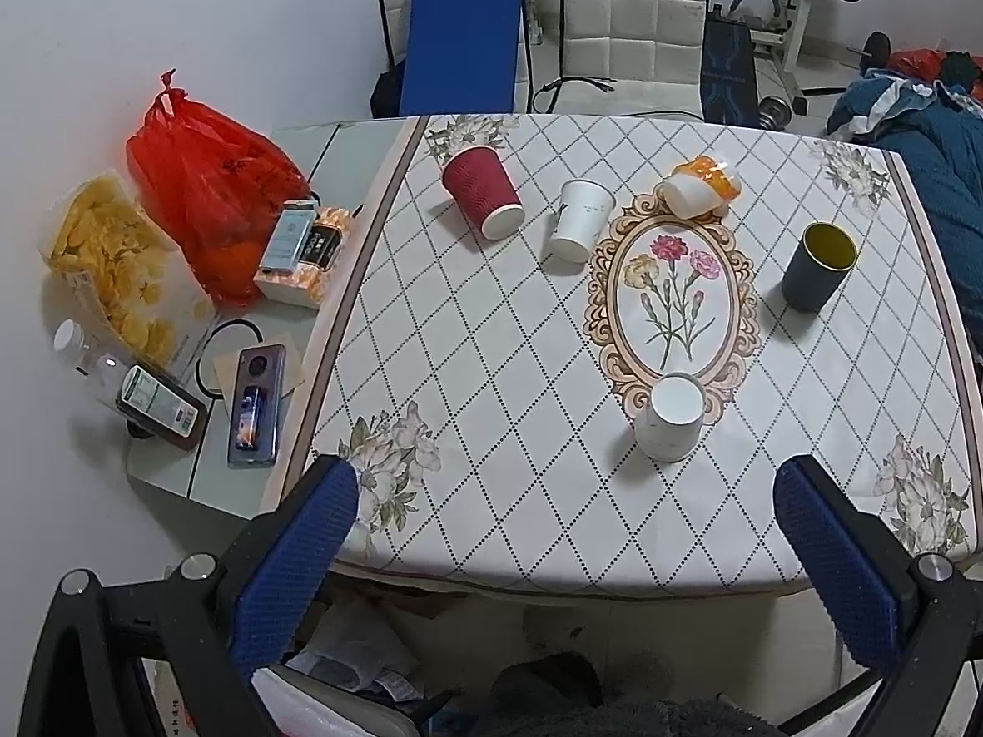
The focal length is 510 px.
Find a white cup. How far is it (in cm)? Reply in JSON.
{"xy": [584, 203], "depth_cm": 62.3}
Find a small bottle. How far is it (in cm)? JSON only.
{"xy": [145, 395], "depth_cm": 43.0}
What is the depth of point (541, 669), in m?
0.697
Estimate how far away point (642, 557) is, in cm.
46.2
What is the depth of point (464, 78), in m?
1.174
